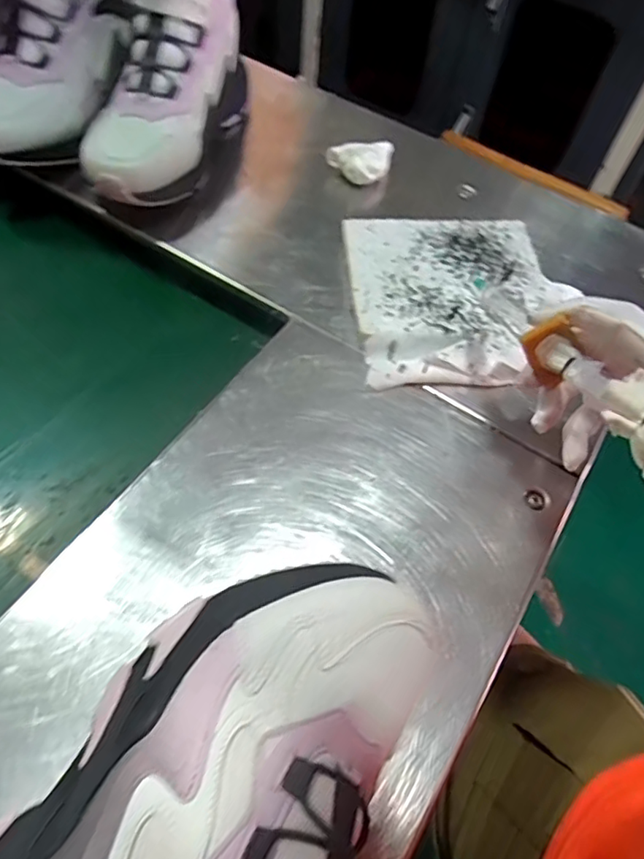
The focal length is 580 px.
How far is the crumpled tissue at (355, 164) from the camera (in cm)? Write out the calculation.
Endpoints: (325, 156), (393, 153)
Actual span ≈ 6.4 cm
Span in pixels = √((393 − 325)² + (156 − 153)²) = 68 px
Distance = focal length × actual span / span in pixels = 580 × 6.4 / 68 = 54.6 cm
